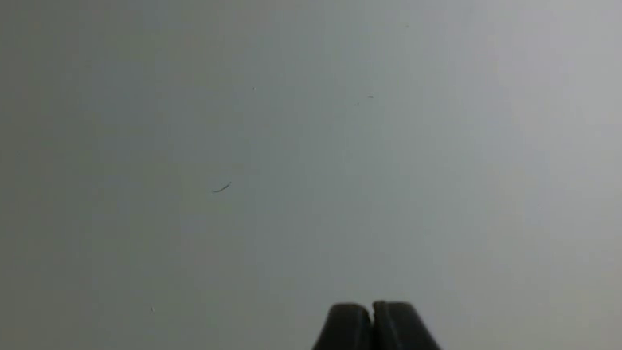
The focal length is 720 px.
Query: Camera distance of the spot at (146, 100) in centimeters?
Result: 88.4 cm.
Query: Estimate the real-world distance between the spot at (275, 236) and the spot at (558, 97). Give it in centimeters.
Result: 37.2 cm.
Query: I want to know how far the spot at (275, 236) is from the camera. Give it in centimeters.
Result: 86.1 cm.
